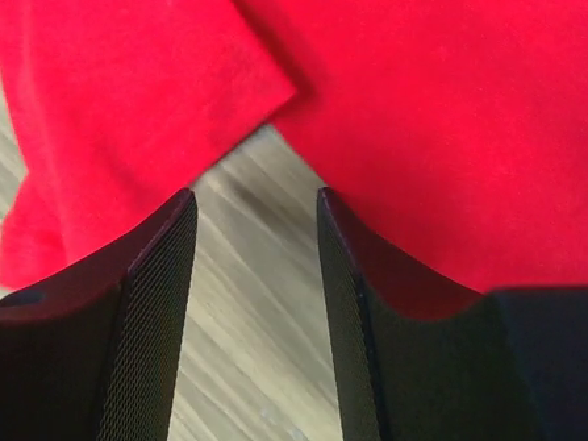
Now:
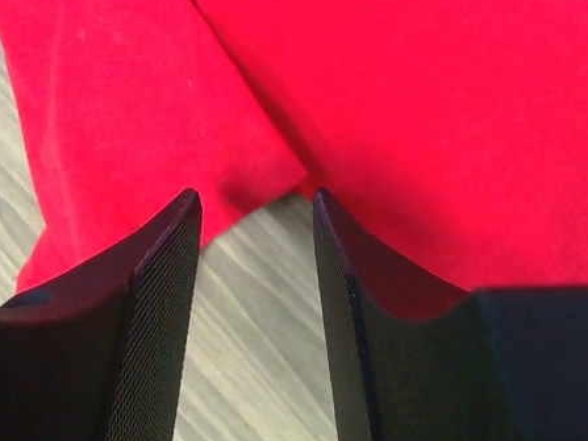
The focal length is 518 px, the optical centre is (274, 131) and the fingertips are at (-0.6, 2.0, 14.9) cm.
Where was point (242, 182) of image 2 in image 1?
[228, 108]
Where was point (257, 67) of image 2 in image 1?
out of view
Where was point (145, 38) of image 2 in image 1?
out of view
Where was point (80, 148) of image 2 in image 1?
[57, 80]
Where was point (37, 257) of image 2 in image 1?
[20, 204]
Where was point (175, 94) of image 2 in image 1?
[154, 15]
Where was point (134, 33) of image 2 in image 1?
out of view
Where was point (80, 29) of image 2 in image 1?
out of view
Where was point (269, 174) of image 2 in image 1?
[255, 95]
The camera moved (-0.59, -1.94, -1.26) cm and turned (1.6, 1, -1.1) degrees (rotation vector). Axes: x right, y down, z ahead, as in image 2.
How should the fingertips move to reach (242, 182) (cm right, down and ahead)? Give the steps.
Match in image 1: (228, 108)
Lens distortion: small
With the camera's turn undone = (228, 108) rotated by (-1.6, -1, 1.1) degrees = (219, 121)
Shift in y = 121 - 182 = -61 px
Pixels from centre = 121 - 131 = -10 px
Depth = (focal length * move down - pixels from centre * move ahead) / shift = (518 * (-1.94) - (-10) * (-1.26)) / (-61) = (-1004.92 - 12.6) / (-61) = -1017.52 / (-61) = 16.7 cm
Right of the camera = (x - centre x) * depth / focal length = (242 - 274) * 16.7 / 518 = -1.0 cm
Down from the camera = (y - centre y) * depth / focal length = (182 - 131) * 16.7 / 518 = 1.6 cm
From the fingertips = (right, down, depth) - fingertips = (-1.0, 1.6, 16.7) - (-0.6, 2.0, 14.9) = (-0.4, -0.4, 1.8) cm
Between the fingers? maybe
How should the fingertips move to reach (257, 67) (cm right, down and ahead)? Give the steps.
Match in image 1: out of view, so can't triangulate
Depth by eye ≈ 15.6 cm
Right of the camera = (x - centre x) * depth / focal length = (257 - 274) * 15.6 / 518 = -0.5 cm
Down from the camera = (y - centre y) * depth / focal length = (67 - 131) * 15.6 / 518 = -1.9 cm
From the fingertips = (right, down, depth) - fingertips = (-0.5, -1.9, 15.6) - (-0.6, 2.0, 14.9) = (0.1, -3.9, 0.7) cm
Between the fingers? no
